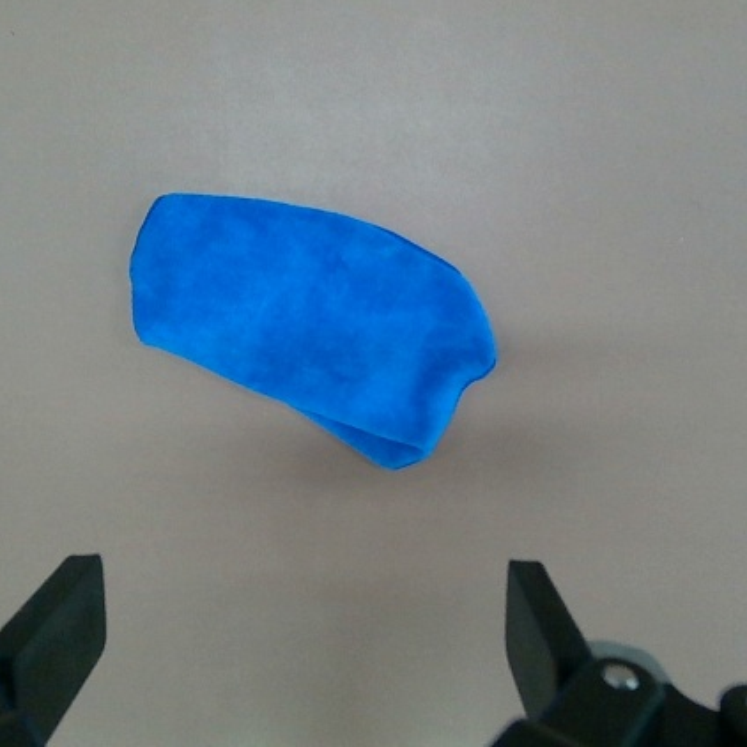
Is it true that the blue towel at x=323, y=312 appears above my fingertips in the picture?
Yes
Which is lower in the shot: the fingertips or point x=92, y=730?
Point x=92, y=730
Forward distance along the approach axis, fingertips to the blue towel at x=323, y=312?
Roughly 0.390m
